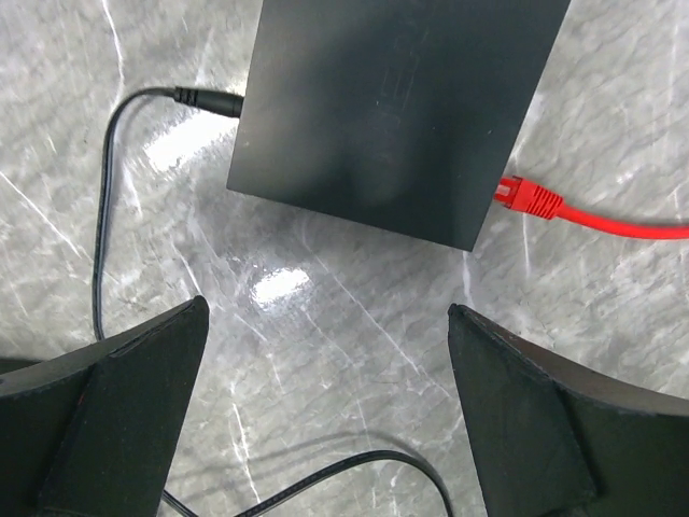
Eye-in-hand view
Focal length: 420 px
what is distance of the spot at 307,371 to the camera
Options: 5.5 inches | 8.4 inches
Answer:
8.4 inches
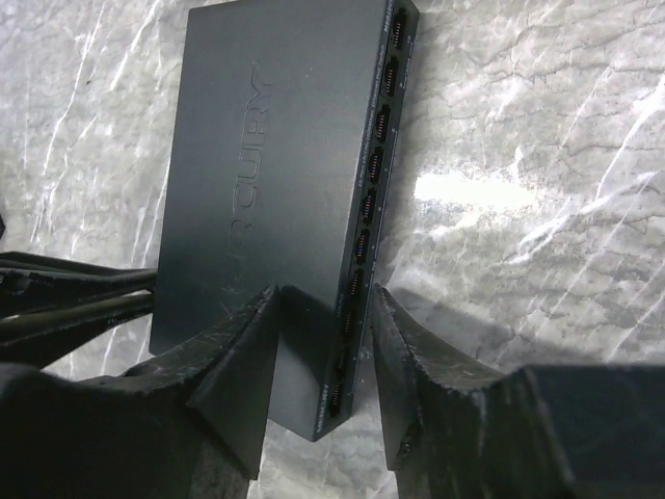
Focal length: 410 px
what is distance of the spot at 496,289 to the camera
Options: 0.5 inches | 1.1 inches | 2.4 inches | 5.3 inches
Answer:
5.3 inches
